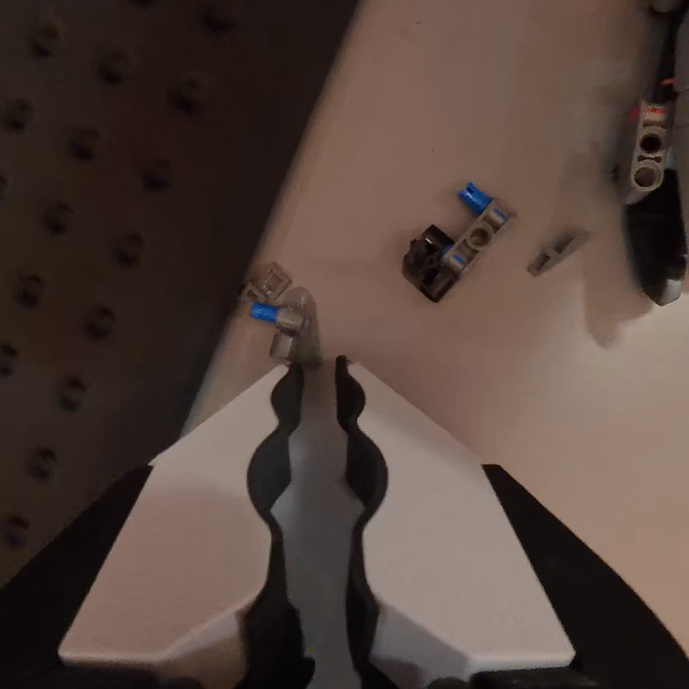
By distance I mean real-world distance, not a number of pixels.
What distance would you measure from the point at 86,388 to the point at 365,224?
0.094 m

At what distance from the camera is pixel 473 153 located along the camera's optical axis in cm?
15.9

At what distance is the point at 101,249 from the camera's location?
0.145 m

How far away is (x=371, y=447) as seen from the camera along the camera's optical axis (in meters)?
0.098

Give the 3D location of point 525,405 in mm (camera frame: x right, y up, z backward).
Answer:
(51, -19, -150)

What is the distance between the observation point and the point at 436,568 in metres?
0.071

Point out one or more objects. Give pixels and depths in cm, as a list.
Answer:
- table (470, 399): 15.1 cm

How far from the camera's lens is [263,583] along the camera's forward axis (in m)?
0.067

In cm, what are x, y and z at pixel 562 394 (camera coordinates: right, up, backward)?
(6.1, -1.6, -14.9)

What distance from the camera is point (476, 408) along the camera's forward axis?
0.495 ft

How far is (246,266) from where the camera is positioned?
153 millimetres

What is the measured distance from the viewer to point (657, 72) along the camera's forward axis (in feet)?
0.508
